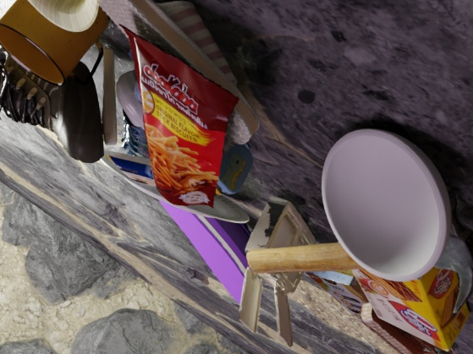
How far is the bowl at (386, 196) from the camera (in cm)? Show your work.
Edge pixels: (387, 132), (387, 280)
Physical span across the line of sight: about 14.2 cm
Span in the image = 280 - 132 = 148 px
Focal length: about 780 px
Depth = focal length * physical span / span in the image = 780 * 14.2 / 148 = 74.8 cm
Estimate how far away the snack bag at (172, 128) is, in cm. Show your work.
Edge pixels: (140, 37), (174, 205)
Physical span across the line of sight: about 17.4 cm
Span in the image = sqrt((174 - 140)^2 + (205 - 37)^2) = 171 px
Depth = focal length * physical span / span in the image = 780 * 17.4 / 171 = 79.4 cm
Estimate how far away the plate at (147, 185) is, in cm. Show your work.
Edge pixels: (103, 156), (247, 223)
Physical span across the line of sight: about 23.6 cm
Span in the image = sqrt((247 - 103)^2 + (223 - 156)^2) = 159 px
Depth = focal length * physical span / span in the image = 780 * 23.6 / 159 = 115.8 cm
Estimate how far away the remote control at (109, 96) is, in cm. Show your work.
Edge pixels: (107, 47), (110, 145)
Physical span across the line of sight: about 12.3 cm
Span in the image = sqrt((110 - 107)^2 + (145 - 47)^2) = 98 px
Depth = focal length * physical span / span in the image = 780 * 12.3 / 98 = 97.9 cm
